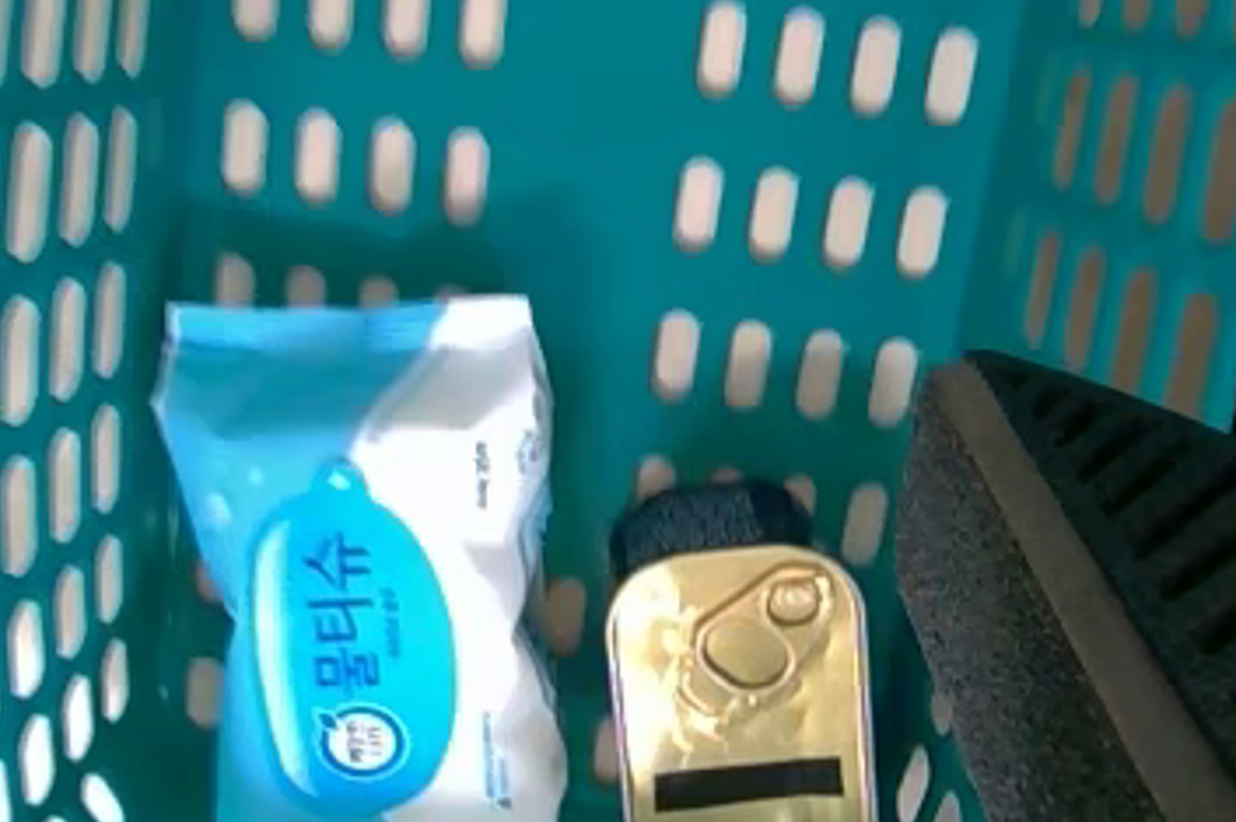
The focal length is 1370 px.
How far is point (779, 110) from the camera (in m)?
0.32
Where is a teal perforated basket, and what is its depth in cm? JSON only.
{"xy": [582, 204], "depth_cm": 32.8}
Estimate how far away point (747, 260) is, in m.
0.33
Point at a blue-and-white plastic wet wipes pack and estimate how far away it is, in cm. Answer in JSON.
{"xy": [369, 799], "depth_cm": 30.4}
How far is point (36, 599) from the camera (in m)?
0.29
